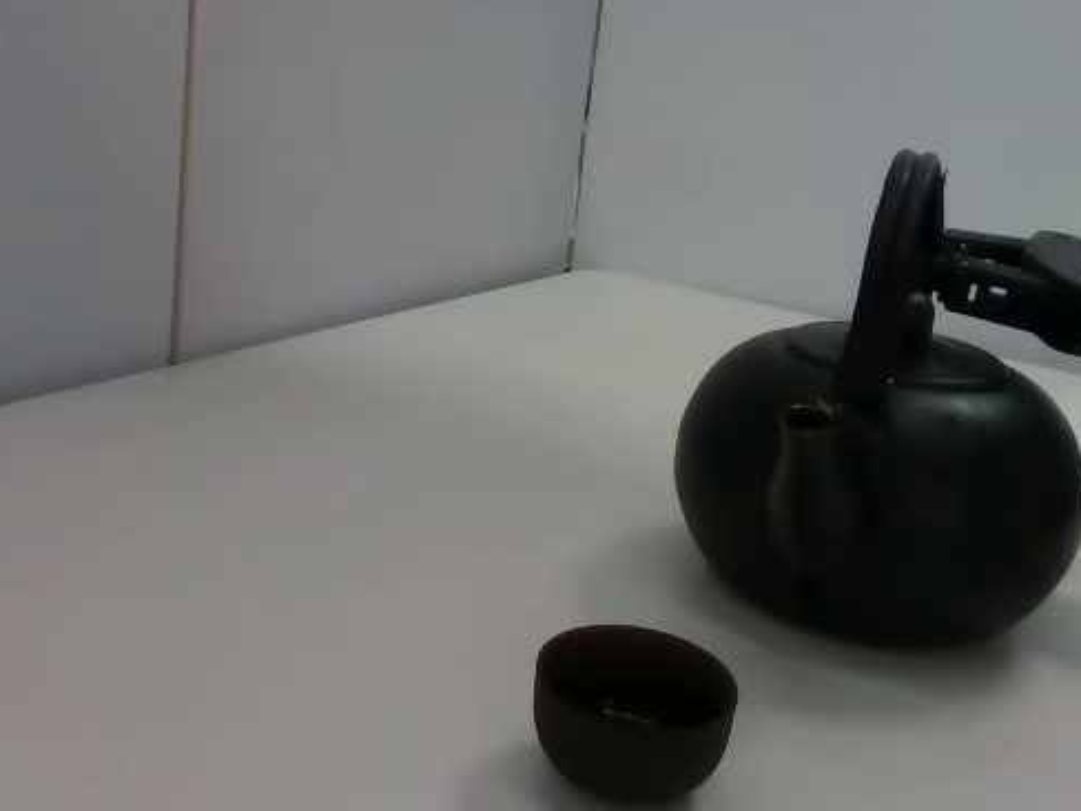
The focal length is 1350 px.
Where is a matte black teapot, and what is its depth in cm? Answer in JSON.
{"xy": [882, 484], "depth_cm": 40.2}
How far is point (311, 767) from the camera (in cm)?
34.0
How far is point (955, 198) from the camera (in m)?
0.879
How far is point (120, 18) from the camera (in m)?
0.592
